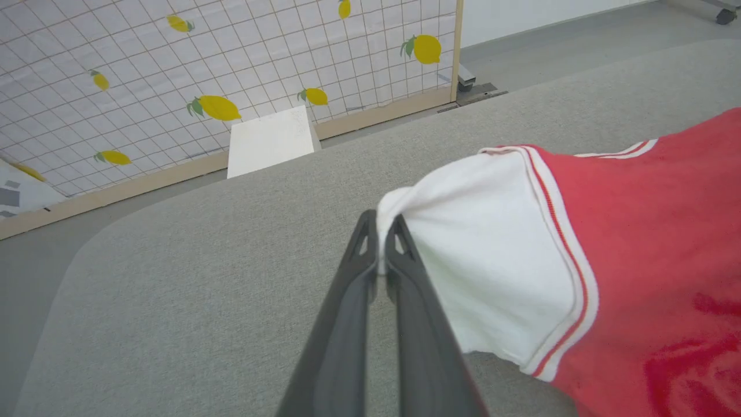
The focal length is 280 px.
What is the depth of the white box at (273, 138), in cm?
72.2
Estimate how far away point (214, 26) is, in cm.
60.4
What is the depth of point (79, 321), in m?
0.27
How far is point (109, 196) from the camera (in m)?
0.85
